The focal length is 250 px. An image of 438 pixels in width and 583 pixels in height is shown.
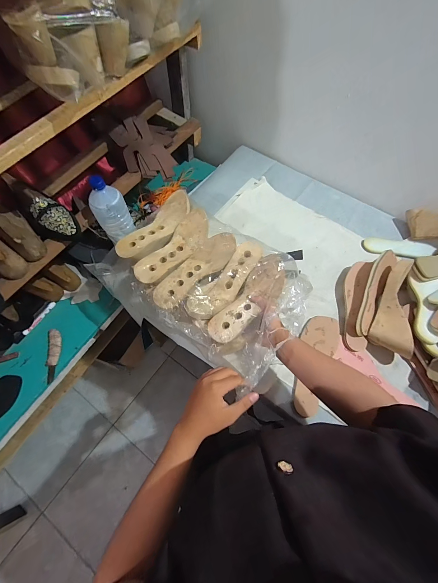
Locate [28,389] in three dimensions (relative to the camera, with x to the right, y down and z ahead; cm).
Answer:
(-51.5, 26.6, 68.9)

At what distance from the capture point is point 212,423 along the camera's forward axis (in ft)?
1.24

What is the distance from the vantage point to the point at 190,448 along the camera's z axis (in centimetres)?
36.4

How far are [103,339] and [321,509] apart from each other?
1.14m

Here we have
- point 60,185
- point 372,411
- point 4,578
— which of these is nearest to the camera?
point 372,411

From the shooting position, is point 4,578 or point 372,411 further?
point 4,578

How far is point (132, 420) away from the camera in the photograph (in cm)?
120.7

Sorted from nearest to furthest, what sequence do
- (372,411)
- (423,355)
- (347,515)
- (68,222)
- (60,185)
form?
(347,515), (372,411), (423,355), (68,222), (60,185)

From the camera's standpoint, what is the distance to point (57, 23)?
1.375 ft

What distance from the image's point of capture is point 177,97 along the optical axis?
852mm

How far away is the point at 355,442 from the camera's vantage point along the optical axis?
268 mm

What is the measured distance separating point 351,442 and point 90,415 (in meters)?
1.31

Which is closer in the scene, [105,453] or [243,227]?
[243,227]

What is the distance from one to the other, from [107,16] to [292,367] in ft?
2.24

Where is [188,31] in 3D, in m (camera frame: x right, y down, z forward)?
(-0.073, -0.622, 0.608)

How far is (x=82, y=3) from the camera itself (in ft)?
1.35

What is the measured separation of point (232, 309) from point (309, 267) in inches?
12.40

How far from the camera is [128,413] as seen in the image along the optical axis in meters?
1.22

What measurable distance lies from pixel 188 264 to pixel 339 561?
0.52 m

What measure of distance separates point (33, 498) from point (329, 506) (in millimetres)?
1402

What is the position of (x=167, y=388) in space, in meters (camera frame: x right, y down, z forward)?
(-0.259, 0.493, 1.287)

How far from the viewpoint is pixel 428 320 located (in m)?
0.57

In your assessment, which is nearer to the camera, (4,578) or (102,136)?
(102,136)
